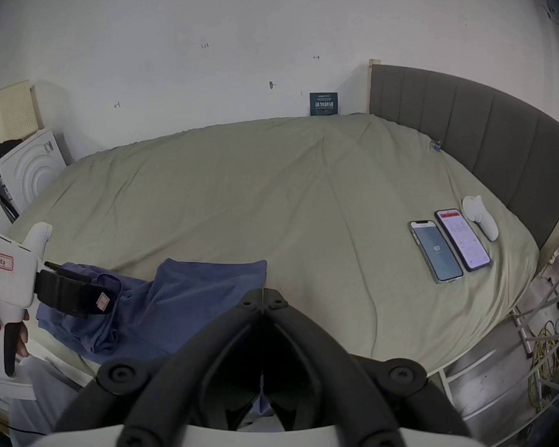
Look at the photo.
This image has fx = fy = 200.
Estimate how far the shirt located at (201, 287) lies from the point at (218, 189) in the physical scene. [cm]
27.9 centimetres.

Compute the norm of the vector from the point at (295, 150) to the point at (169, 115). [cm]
89.0 centimetres.

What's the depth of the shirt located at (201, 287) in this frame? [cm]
27.2 centimetres.

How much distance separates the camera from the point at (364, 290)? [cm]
27.8 centimetres.

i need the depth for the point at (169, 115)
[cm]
98.4 centimetres.

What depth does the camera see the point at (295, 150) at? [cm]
62.4 centimetres.

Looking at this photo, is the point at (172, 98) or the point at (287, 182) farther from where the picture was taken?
The point at (172, 98).

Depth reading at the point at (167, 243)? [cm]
35.5 centimetres.

